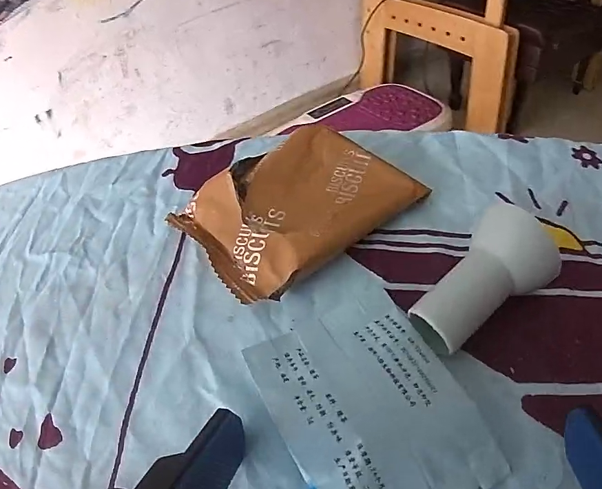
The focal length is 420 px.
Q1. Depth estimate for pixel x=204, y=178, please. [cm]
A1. Around 20.4 centimetres.

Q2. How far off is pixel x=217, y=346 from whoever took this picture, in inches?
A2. Around 5.5 inches.

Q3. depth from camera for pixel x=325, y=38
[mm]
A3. Around 1505 millimetres.

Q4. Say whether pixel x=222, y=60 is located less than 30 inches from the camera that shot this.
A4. Nope.

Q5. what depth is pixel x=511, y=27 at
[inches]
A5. Around 43.1 inches.

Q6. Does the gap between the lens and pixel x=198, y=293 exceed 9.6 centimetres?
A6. Yep.

